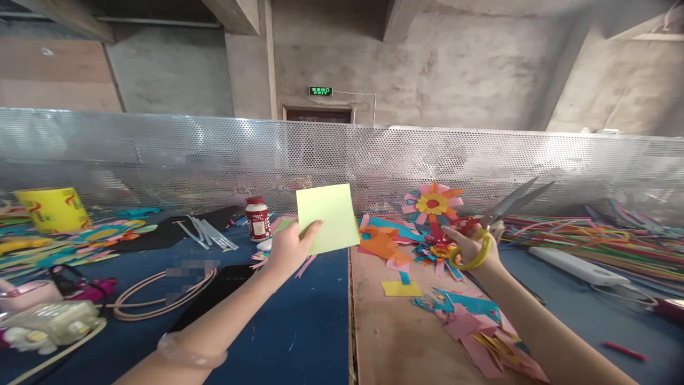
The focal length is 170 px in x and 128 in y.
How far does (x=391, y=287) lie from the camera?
0.343 m

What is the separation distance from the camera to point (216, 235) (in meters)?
0.525

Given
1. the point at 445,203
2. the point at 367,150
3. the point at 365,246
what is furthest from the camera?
the point at 367,150

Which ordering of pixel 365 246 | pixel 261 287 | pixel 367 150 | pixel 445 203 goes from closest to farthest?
pixel 261 287
pixel 445 203
pixel 365 246
pixel 367 150

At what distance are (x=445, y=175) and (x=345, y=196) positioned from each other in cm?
55.7

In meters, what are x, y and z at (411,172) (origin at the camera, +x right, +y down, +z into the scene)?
(0.268, -0.106, 0.674)

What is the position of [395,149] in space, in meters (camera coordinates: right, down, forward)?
(0.194, -0.216, 0.644)

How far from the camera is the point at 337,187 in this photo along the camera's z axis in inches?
11.60

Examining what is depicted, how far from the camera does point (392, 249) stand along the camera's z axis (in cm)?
47.4

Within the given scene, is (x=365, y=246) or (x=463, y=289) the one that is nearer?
(x=463, y=289)

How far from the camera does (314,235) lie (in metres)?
0.275

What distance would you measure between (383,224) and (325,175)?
1.140 feet

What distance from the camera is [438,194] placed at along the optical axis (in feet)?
1.071

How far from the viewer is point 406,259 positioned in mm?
439

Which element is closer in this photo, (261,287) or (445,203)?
(261,287)

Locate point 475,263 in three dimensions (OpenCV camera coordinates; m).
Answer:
(0.210, 0.152, 0.270)

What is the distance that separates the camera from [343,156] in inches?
26.60

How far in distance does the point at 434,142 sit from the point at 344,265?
0.637m

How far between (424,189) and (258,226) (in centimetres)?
44.9

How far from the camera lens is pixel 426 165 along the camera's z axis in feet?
2.190

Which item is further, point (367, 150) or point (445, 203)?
point (367, 150)

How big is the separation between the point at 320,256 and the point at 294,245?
8.70 inches

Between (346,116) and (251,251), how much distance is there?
8.764ft
